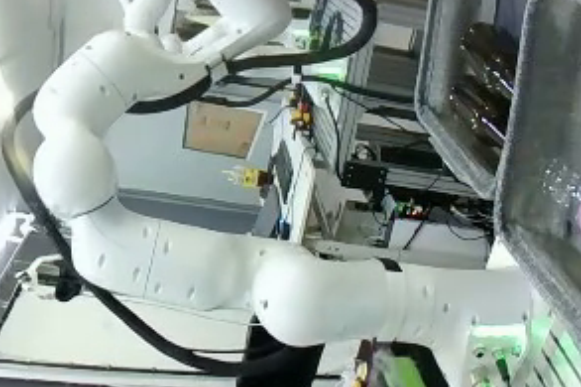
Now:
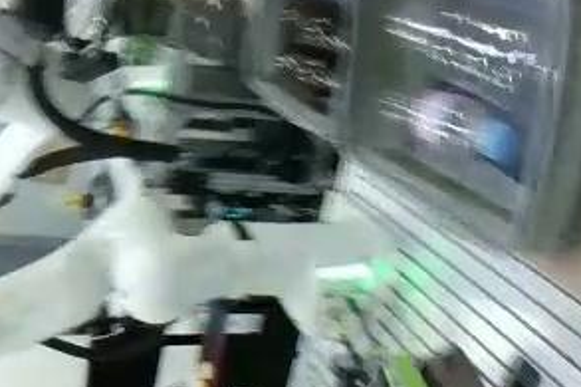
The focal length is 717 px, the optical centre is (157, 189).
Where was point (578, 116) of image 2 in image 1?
out of view
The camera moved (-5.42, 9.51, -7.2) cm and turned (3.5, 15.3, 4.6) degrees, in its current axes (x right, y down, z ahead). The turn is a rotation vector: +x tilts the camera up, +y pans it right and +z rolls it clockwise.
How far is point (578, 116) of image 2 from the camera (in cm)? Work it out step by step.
Same point in image 1: out of view, so can't triangulate
Depth ~ 42.4 cm
